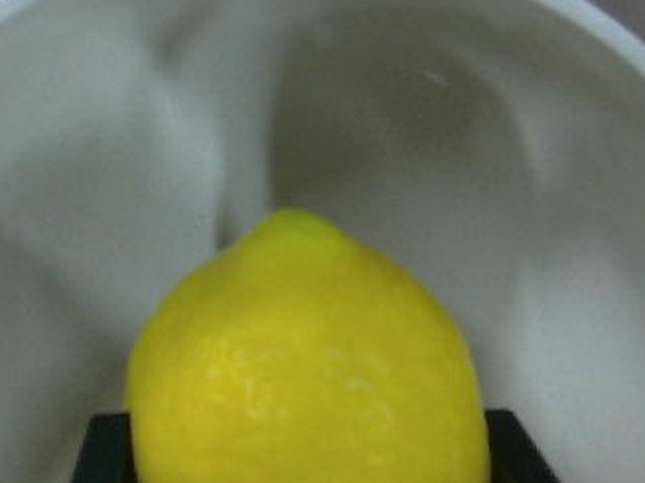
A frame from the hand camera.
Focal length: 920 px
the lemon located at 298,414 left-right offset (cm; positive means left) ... +0.2
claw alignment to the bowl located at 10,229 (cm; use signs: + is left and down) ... +5.6, -3.5
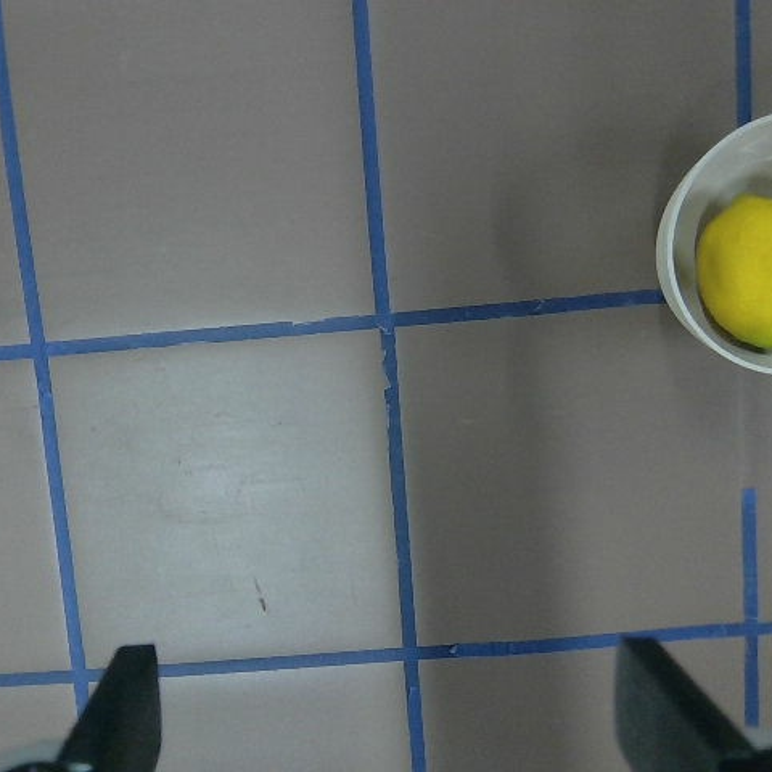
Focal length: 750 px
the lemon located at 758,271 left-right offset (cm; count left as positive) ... -24.1
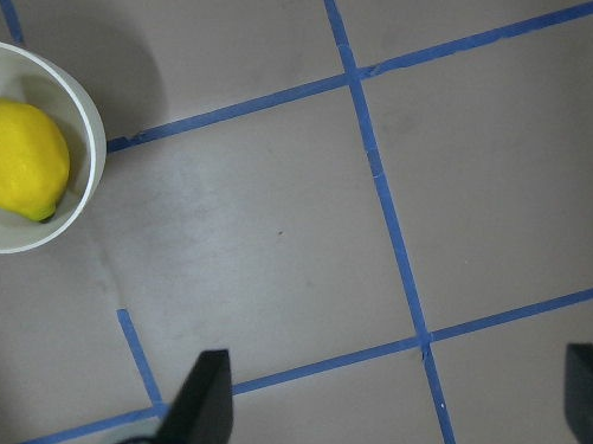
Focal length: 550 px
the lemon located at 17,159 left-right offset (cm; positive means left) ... +25.2
